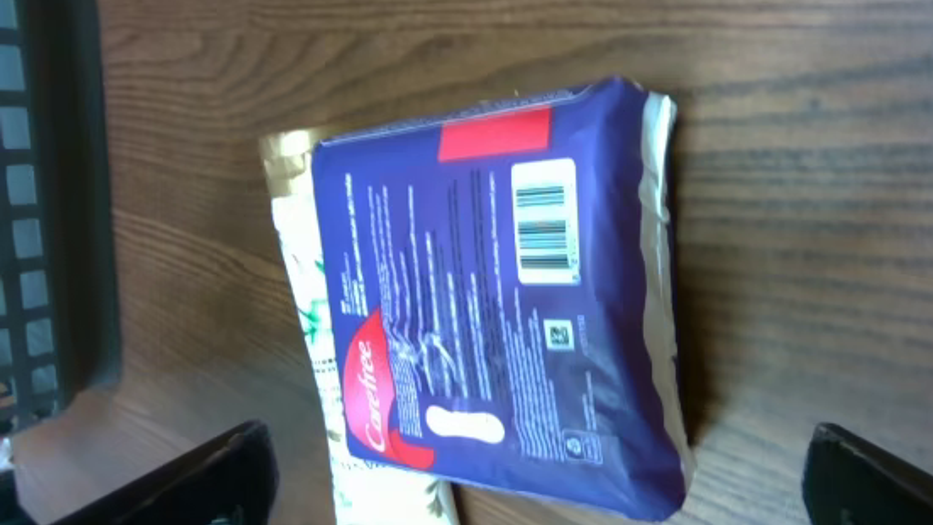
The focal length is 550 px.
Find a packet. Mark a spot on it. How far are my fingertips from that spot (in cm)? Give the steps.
Where the fingertips would meet: pixel (535, 453), depth ≈ 9.5 cm
Packet: pixel (495, 217), depth ≈ 15.5 cm
Ahead = object depth - fingertip depth = 15.5 - 9.5 = 6.0 cm
Right of the fingertips ≈ -1.2 cm
Down from the fingertips ≈ -4.4 cm
Total distance = √(ahead² + right² + down²) = √(6.0² + (-1.2)² + (-4.4)²) = 7.5 cm
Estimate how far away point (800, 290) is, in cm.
17.0
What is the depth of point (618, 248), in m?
0.14
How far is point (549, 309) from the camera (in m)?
0.15
